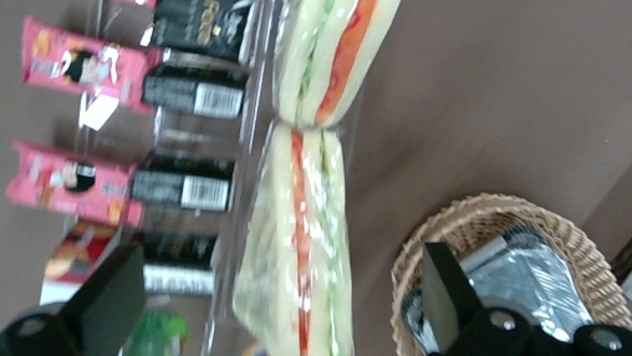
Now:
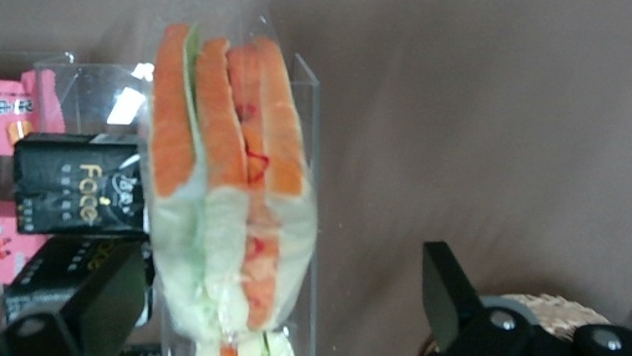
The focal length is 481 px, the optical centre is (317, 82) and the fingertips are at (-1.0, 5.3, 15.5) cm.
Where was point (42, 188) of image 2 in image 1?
[175, 12]
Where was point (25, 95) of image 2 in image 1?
out of view
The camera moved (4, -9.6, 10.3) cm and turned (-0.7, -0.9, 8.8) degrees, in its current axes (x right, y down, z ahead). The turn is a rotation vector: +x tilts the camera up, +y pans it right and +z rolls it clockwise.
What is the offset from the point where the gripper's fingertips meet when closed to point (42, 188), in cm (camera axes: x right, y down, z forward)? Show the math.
In image 1: (175, 12)
Lens distortion: small
Corrected for the turn = (175, 12) rotated by (0.7, 0.9, -8.8) degrees = (173, 28)
Shift in y = 28 − 188 = -160 px
Pixels from centre = 28 − 82 = -54 px
Depth = (focal length × move down − pixels from centre × move ahead) ÷ shift = (481 × (-9.6) − (-54) × 10.3) ÷ (-160) = (-4617.6 − (-556.2)) ÷ (-160) = -4061.4 ÷ (-160) = 25.4 cm
Right of the camera ≈ -14.7 cm
Down from the camera ≈ 5.7 cm
Offset = (right, down, depth) − fingertips = (-14.7, 5.7, 25.4) − (-1.0, 5.3, 15.5) = (-13.7, 0.4, 9.9) cm
Between the fingers? no
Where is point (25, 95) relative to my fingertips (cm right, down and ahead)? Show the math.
In image 1: out of view, so can't triangulate
Depth ≈ 30.1 cm
Right of the camera ≈ -18.5 cm
Down from the camera ≈ 0.8 cm
Offset = (right, down, depth) − fingertips = (-18.5, 0.8, 30.1) − (-1.0, 5.3, 15.5) = (-17.5, -4.5, 14.6) cm
Between the fingers? no
